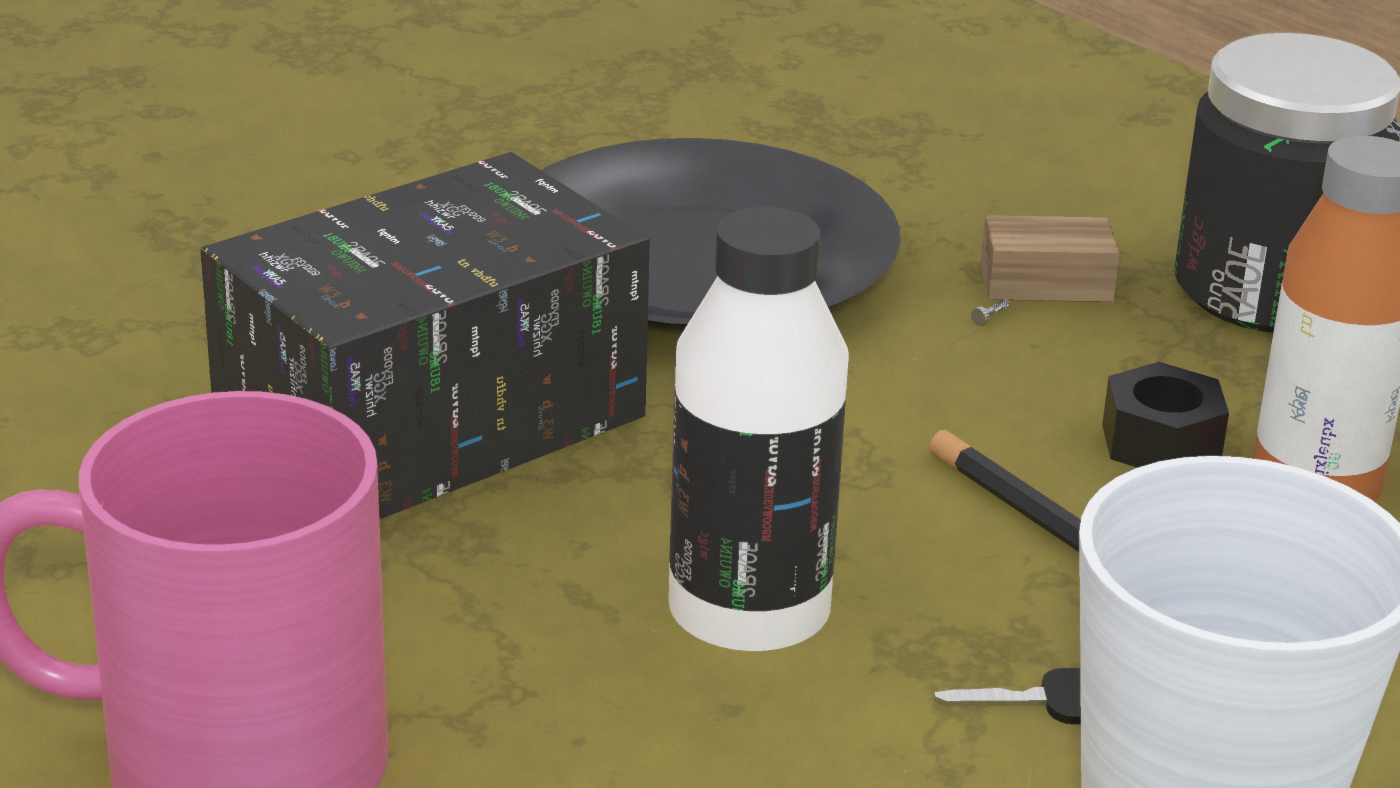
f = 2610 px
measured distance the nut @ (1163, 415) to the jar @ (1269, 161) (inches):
4.6
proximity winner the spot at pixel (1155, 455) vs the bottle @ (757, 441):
bottle @ (757, 441)
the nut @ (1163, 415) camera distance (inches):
35.0
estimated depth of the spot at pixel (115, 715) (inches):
28.0
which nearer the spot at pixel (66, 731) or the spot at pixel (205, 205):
spot at pixel (66, 731)
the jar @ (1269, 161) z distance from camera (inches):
37.1
